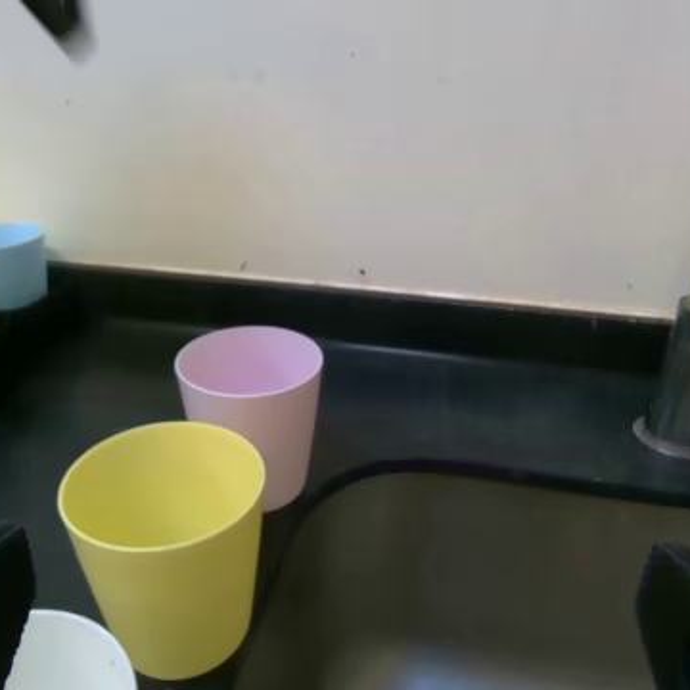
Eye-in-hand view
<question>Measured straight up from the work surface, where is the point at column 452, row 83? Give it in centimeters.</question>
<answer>19.4 centimeters</answer>
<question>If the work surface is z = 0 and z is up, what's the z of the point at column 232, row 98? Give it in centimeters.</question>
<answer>18.0 centimeters</answer>
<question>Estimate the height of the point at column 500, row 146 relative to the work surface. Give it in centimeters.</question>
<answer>15.5 centimeters</answer>
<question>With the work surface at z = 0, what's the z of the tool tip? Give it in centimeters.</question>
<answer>16.6 centimeters</answer>
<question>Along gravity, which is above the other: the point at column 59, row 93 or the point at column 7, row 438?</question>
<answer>The point at column 59, row 93</answer>
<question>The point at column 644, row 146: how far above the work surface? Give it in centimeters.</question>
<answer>16.0 centimeters</answer>
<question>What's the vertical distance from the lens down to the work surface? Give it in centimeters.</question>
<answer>24.1 centimeters</answer>
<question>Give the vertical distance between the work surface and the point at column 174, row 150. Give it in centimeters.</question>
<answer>14.1 centimeters</answer>
